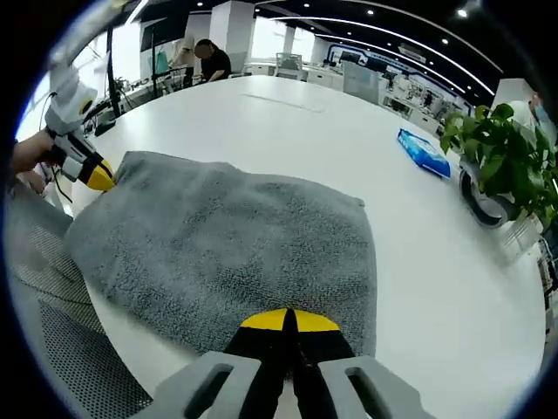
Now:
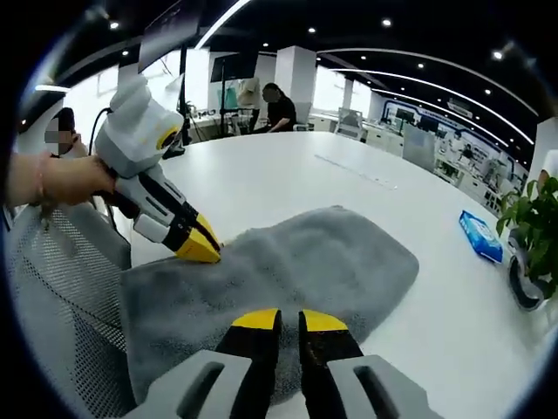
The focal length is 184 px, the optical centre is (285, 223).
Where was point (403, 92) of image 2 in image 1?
[349, 37]
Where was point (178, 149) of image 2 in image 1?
[108, 122]
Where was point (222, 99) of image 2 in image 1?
[153, 65]
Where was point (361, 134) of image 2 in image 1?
[301, 76]
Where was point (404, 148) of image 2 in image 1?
[344, 83]
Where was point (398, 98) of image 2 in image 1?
[343, 42]
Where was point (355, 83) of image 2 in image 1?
[297, 30]
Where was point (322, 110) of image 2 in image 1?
[260, 58]
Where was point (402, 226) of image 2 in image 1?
[328, 140]
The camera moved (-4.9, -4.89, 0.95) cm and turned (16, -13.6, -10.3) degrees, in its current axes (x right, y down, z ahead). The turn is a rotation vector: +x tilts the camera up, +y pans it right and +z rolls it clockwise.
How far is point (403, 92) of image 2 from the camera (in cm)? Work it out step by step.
Same point in image 1: (349, 37)
Lens distortion: too large to triangulate
Depth by eye ≈ 425.3 cm
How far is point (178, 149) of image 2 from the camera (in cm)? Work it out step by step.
Same point in image 1: (108, 122)
Lens distortion: too large to triangulate
Depth by eye ≈ 55.6 cm
